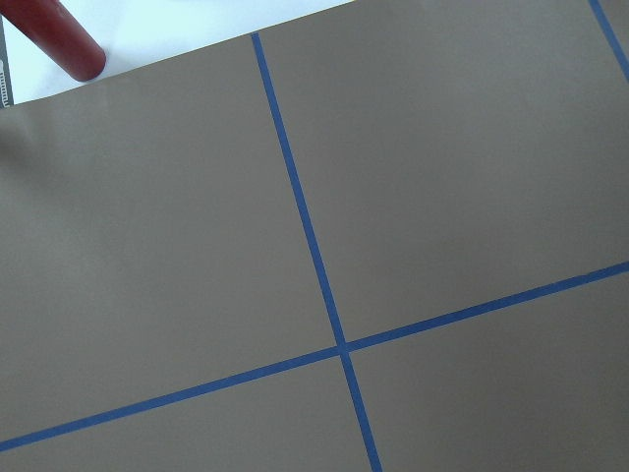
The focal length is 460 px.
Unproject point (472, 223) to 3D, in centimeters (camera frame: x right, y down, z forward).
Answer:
(17.3, -1.7, 50.3)

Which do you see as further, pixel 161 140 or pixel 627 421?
pixel 161 140

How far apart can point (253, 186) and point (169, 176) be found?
10.3 centimetres

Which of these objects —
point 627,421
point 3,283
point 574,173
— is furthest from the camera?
point 3,283

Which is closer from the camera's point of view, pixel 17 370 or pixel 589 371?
pixel 589 371

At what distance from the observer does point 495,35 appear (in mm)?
544

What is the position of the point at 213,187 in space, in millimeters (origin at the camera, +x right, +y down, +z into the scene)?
(-119, -60, 538)

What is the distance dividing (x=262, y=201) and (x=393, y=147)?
163 millimetres

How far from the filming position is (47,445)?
49.5cm

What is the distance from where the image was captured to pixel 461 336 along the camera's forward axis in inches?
18.92

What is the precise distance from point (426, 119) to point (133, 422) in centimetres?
46.9

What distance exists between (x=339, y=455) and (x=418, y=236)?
0.245 meters

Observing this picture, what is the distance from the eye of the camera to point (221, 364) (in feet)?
1.629

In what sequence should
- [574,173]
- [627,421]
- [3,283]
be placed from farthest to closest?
[3,283], [574,173], [627,421]

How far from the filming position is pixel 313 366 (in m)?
0.488

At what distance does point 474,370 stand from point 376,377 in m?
0.100

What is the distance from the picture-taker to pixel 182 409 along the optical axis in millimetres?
491

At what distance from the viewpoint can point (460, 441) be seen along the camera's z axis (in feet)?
1.512

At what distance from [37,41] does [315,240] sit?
1.523 ft

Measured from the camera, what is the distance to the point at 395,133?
0.531 metres

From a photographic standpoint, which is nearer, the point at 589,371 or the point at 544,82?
the point at 589,371

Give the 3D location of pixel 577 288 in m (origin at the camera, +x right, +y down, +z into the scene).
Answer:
(0.276, 0.052, 0.479)

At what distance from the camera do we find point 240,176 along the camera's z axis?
0.537 metres
